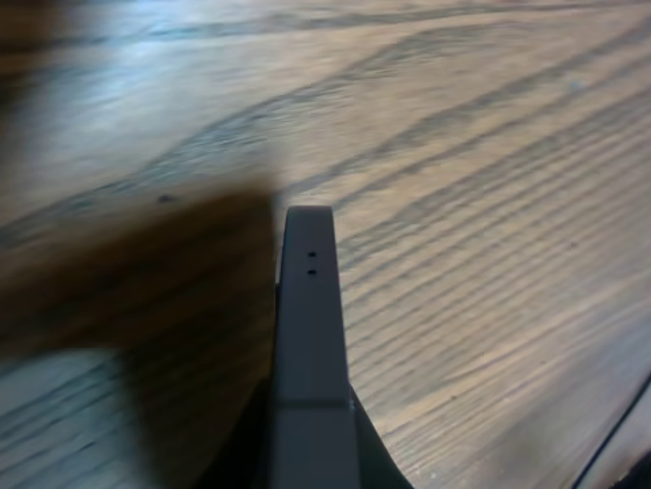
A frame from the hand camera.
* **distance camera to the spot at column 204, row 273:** 91 mm
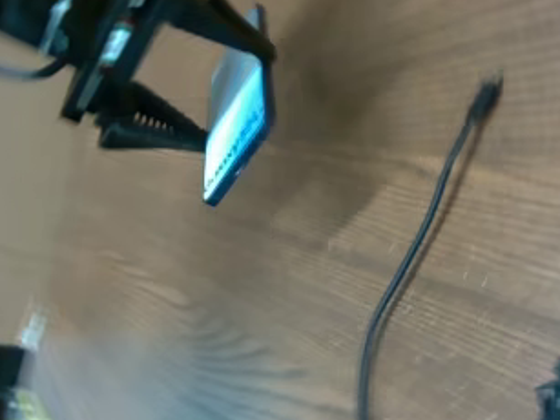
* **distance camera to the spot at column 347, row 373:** 393 mm
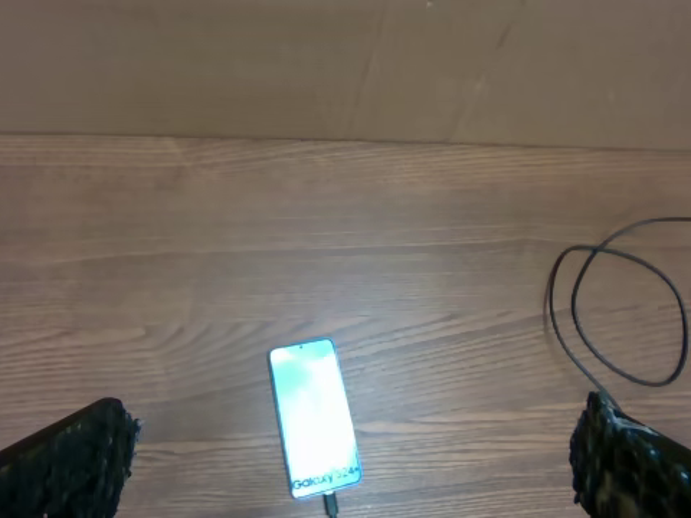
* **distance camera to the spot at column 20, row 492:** 67 mm
